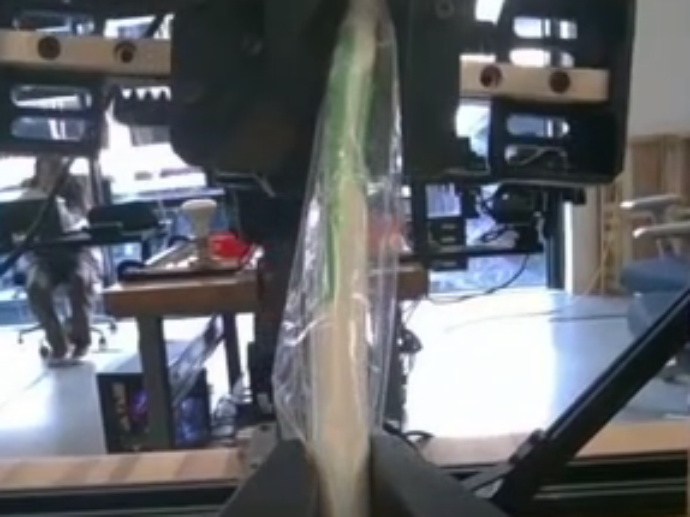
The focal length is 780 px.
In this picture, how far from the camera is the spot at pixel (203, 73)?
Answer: Depth: 0.203 m.
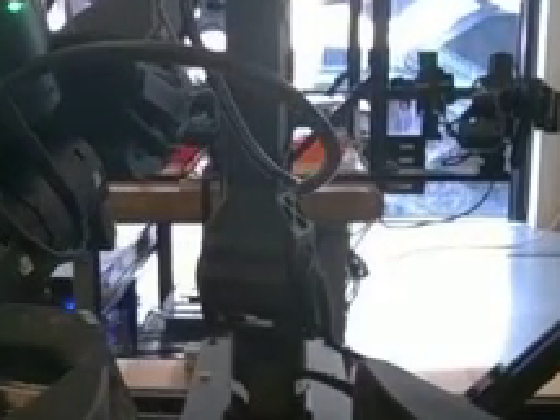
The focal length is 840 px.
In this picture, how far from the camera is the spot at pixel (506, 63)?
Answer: Depth: 2.064 m.
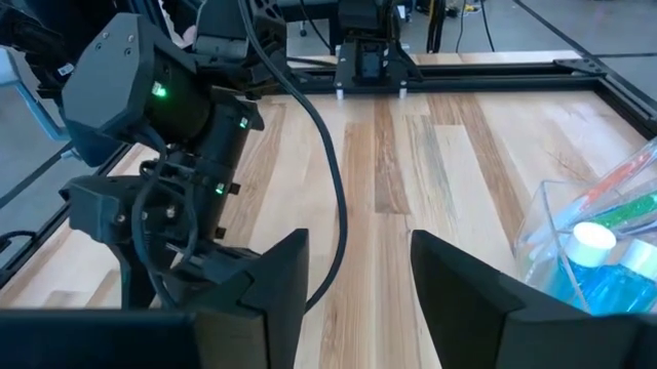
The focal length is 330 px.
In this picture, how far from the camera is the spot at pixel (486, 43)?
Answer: Depth: 2.958 m.
